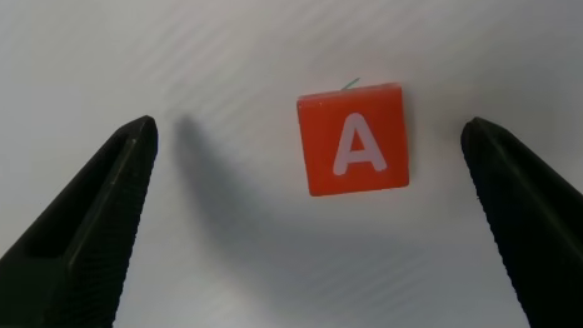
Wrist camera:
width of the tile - 30 mm
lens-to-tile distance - 117 mm
